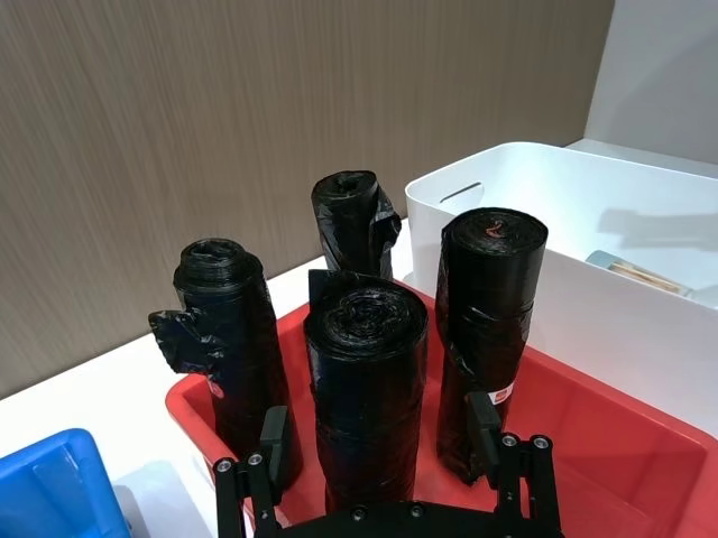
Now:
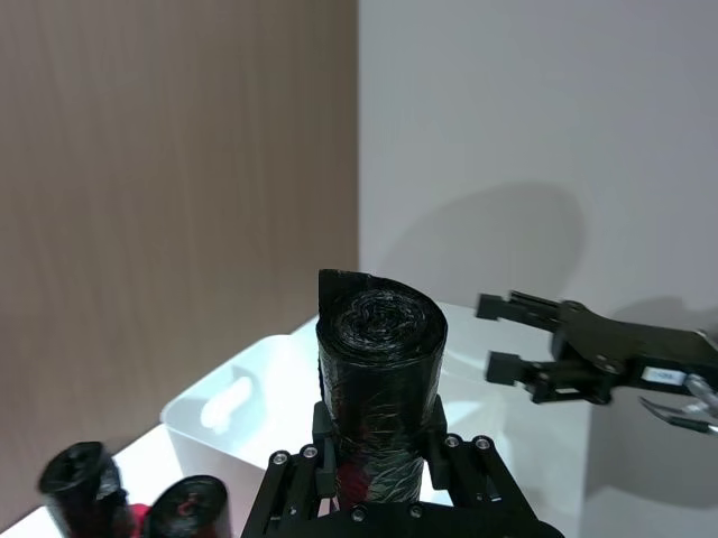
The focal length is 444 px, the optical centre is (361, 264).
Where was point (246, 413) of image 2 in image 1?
hidden
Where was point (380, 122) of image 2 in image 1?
out of view
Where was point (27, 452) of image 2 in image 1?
[265, 217]
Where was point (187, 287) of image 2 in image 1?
[417, 82]
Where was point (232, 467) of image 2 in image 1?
hidden
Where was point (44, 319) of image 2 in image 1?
[288, 77]
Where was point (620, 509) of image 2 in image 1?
out of view
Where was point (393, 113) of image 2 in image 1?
out of view
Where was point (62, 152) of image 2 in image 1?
out of view
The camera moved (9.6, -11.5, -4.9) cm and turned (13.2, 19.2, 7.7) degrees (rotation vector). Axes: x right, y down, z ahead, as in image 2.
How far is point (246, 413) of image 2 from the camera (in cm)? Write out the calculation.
Match in image 1: hidden, so can't triangulate
Estimated depth: about 52.8 cm
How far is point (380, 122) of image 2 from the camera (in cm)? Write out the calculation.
Match in image 1: out of view, so can't triangulate
Estimated depth: about 86.8 cm
